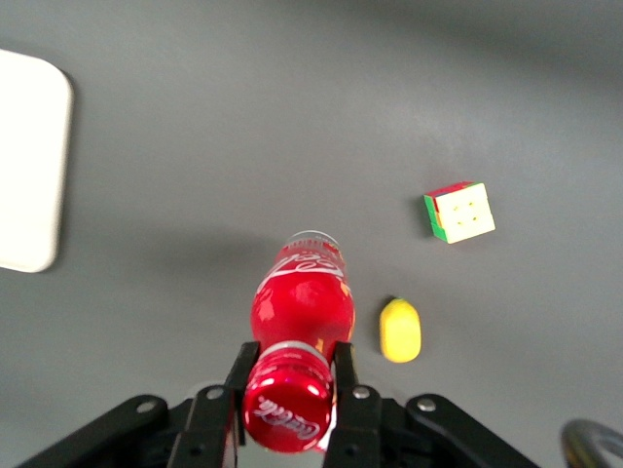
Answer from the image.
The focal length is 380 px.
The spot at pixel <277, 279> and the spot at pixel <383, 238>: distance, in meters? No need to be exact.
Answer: 0.33 m
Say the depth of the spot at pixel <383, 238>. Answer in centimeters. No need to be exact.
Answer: 48 cm
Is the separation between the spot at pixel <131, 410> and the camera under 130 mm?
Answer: Yes
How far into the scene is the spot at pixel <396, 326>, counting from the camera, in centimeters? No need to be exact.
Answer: 46 cm
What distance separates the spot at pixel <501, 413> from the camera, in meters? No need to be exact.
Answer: 0.53 m
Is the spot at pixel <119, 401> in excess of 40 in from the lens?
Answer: No
